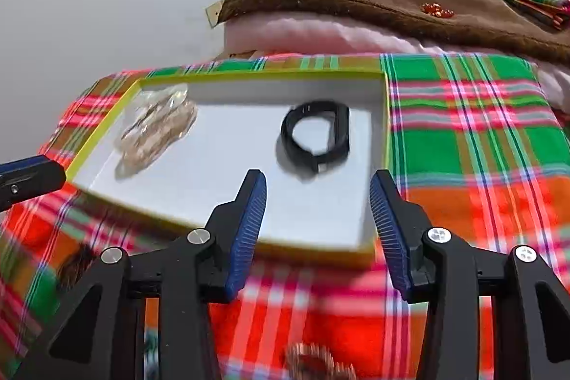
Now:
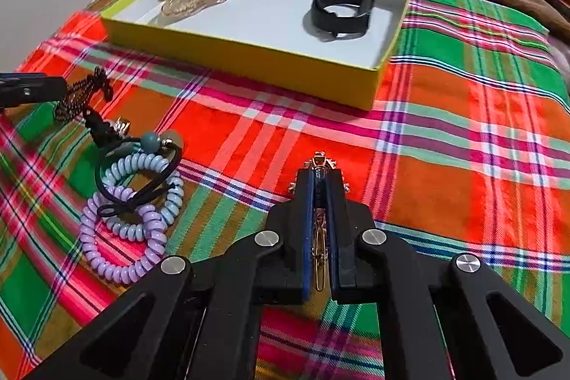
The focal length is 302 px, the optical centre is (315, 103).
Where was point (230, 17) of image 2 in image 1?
[197, 157]
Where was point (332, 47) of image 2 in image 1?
[315, 189]
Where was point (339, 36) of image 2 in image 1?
[320, 170]
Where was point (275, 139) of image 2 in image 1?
[284, 319]
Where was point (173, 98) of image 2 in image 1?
hidden
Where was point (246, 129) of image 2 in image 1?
[252, 311]
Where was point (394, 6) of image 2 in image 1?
[371, 102]
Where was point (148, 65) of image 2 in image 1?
[130, 234]
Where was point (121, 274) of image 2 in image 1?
out of view
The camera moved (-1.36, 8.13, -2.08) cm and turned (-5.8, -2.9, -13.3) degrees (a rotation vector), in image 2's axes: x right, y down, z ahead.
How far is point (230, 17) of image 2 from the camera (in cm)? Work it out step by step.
In image 1: (197, 157)
Lens distortion: too large to triangulate
Estimated depth ≈ 27.4 cm
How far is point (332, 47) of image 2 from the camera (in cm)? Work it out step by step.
In image 1: (315, 189)
Lens distortion: small
Corrected for the turn = (315, 189) rotated by (5.8, 2.9, 13.3) degrees = (314, 157)
Disparity in y = 157 - 47 = 110 px
Pixels from centre = 157 - 103 = 54 px
Depth = (focal length * move down - pixels from centre * move ahead) / disparity = (302 * 8.13 - 54 * (-2.08)) / 110 = (2455.26 - (-112.32)) / 110 = 2567.58 / 110 = 23.3 cm
